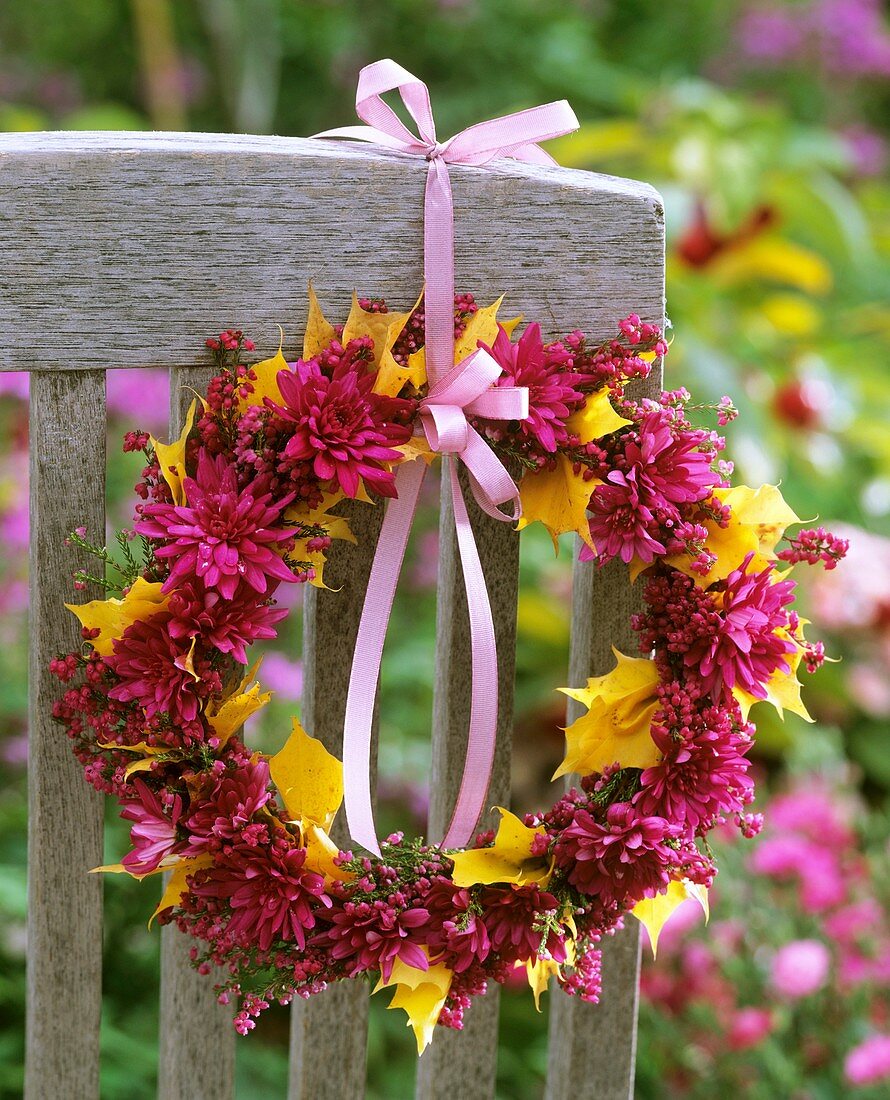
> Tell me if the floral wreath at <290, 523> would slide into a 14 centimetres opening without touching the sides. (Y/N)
N.
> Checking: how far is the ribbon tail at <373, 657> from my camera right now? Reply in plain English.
By my estimate, the ribbon tail at <373, 657> is 82.9 centimetres from the camera.
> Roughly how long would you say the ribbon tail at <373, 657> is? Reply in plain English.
In the real world, the longest dimension of the ribbon tail at <373, 657> is about 16.6 centimetres.
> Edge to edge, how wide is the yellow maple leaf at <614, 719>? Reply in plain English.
Width-wise, the yellow maple leaf at <614, 719> comes in at 5.2 centimetres.
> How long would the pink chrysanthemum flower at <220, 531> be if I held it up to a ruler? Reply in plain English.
The true length of the pink chrysanthemum flower at <220, 531>, not its pixel size, is 6.9 centimetres.
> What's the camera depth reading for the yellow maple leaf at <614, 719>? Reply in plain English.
In this image, the depth of the yellow maple leaf at <614, 719> is roughly 84.7 centimetres.
